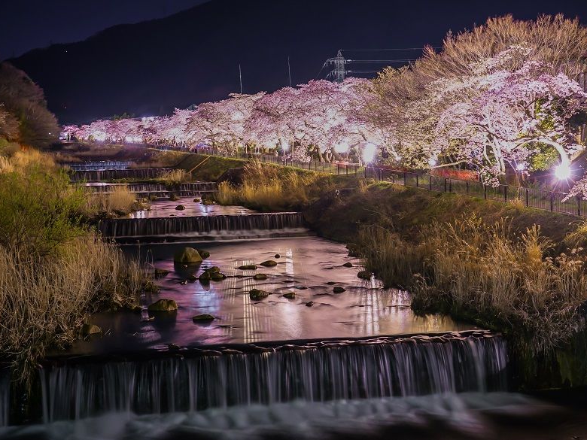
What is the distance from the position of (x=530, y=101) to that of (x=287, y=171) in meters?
25.9

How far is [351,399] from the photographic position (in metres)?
16.5

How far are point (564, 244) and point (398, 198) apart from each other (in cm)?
1416

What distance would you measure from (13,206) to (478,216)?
17.1 meters

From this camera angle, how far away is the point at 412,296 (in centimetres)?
2253

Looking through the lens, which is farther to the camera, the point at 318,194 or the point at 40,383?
the point at 318,194

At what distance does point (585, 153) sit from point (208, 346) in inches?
903

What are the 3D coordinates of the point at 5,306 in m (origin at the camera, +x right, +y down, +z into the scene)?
(-6.98, 2.10, 17.49)

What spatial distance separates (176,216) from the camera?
39742 mm

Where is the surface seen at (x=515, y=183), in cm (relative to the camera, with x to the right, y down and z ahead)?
(1108, -184, 3485)

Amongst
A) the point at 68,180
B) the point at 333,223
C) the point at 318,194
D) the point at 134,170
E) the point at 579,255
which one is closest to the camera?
the point at 579,255

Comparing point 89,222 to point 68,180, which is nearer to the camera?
point 68,180

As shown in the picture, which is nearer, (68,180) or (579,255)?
(579,255)

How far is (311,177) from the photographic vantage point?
4974 cm

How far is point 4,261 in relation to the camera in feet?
60.5

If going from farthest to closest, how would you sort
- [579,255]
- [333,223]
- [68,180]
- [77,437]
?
[333,223], [68,180], [579,255], [77,437]

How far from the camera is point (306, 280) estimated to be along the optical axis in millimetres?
26159

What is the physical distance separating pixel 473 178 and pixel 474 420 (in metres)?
25.7

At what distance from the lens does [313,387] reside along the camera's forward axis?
1642 centimetres

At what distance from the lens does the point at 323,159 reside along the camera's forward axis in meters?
65.2

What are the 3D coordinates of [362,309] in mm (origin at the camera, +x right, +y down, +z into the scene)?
(2108, 2740, 21587)

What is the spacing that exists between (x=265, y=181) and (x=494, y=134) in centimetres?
2349

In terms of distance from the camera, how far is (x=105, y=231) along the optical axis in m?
38.1
